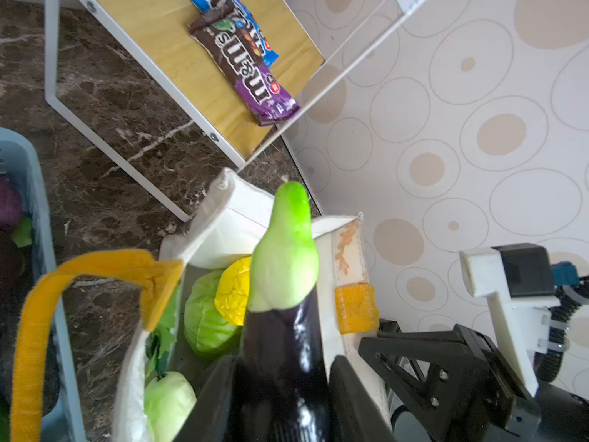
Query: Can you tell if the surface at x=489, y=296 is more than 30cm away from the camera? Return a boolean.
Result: False
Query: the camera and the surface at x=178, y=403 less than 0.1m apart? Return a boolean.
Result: False
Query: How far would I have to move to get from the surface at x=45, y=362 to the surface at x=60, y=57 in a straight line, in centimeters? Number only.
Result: 34.0
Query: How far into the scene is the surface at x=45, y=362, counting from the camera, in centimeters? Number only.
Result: 19.0
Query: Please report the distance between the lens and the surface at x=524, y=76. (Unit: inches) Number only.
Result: 15.0
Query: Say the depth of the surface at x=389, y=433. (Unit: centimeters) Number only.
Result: 6.2
